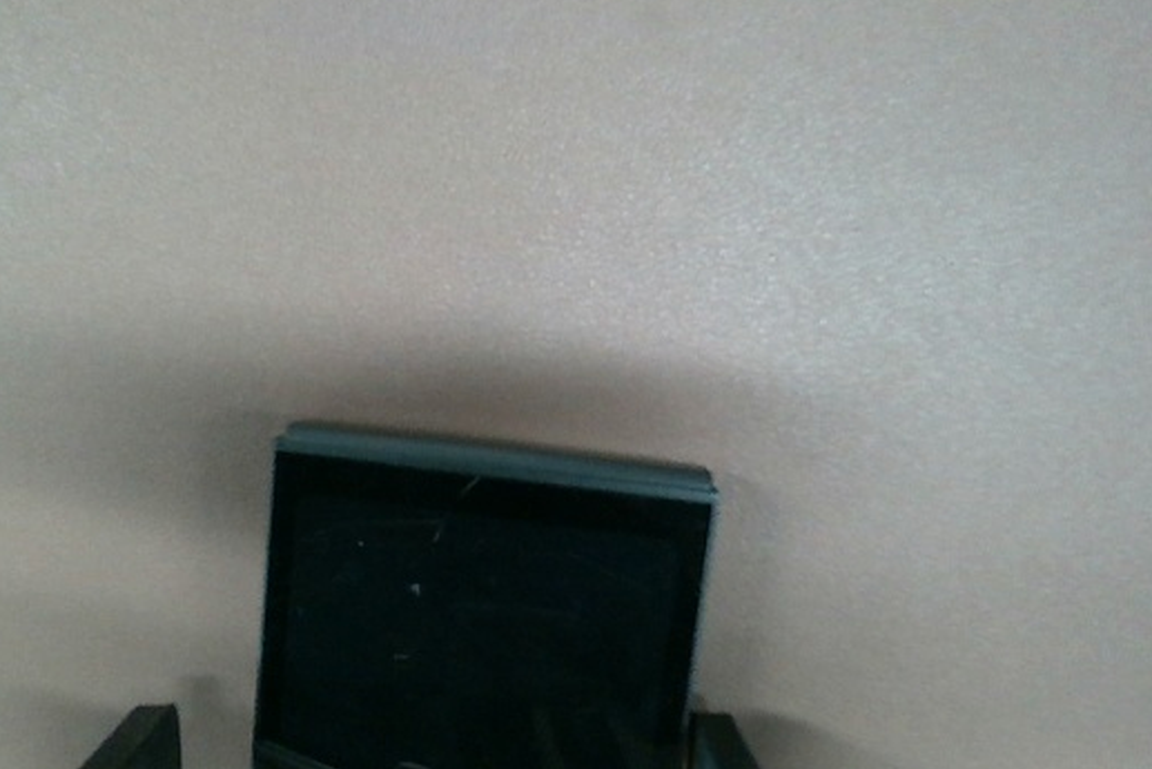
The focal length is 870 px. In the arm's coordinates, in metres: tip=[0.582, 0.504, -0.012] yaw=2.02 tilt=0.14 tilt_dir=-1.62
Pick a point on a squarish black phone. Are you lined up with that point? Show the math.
Squarish black phone: pixel (480, 638)
Where the gripper would land: (441, 729)
Gap right in the picture ~ 0.011 m
Gap up in the picture ~ 0.025 m
Picture right, in the arm's axes = (cos(yaw), sin(yaw)) = (cos(2.02), sin(2.02)) = (-0.434, 0.901)
Picture up, in the arm's axes = (-sin(yaw), cos(yaw)) = (-0.901, -0.434)
Move = gap right * picture right + gap up * picture up = 0.011 * (-0.434, 0.901) + 0.025 * (-0.901, -0.434) = (-0.027, -0.001) m
Goal = tip + move = (0.582, 0.504) + (-0.027, -0.001) = (0.555, 0.503) m
Length of the move = sqrt((-0.027)**2 + (-0.001)**2) = 0.027 m
Lined up (within 0.02 m)? 0.027 >= 0.02, so no
